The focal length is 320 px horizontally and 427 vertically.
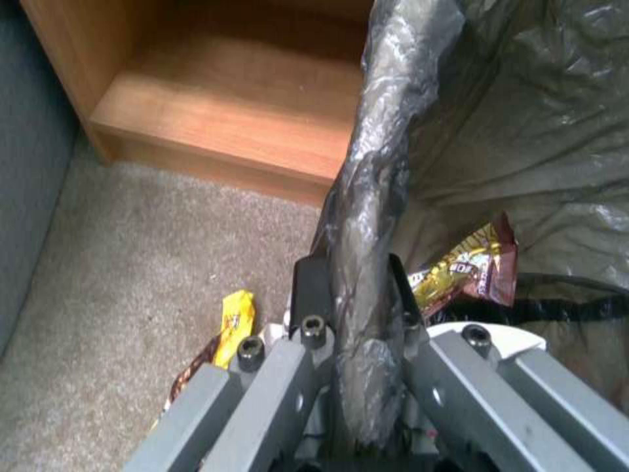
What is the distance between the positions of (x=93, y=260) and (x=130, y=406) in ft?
0.52

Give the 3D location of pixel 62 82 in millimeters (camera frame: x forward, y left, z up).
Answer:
(385, 302, 141)

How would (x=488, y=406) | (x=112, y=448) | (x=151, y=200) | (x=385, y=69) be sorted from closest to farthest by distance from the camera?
(x=488, y=406)
(x=385, y=69)
(x=112, y=448)
(x=151, y=200)

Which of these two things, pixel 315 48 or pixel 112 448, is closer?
pixel 112 448

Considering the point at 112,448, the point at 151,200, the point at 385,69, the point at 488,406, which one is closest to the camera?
the point at 488,406

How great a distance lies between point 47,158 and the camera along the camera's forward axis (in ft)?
1.34

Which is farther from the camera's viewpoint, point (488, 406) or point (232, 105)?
point (232, 105)

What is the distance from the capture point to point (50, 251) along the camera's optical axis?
41.3 centimetres

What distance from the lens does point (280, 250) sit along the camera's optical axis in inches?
17.46

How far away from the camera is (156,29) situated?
509 mm

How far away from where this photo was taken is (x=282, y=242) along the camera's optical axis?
0.45m

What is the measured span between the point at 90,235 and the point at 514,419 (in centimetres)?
49.7

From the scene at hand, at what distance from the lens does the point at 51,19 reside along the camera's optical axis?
13.68 inches

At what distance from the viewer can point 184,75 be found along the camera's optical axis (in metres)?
0.47

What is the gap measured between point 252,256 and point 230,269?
31 mm

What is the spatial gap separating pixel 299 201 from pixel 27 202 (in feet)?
1.10

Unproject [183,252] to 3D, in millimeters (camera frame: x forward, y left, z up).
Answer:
(431, 174, -14)

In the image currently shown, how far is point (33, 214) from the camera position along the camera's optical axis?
0.39 metres

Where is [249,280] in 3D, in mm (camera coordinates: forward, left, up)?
(421, 83, -42)

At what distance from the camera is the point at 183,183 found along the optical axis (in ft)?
1.57

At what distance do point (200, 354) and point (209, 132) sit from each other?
8.55 inches

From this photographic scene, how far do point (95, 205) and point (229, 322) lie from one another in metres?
0.24

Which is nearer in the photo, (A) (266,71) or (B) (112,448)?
(B) (112,448)
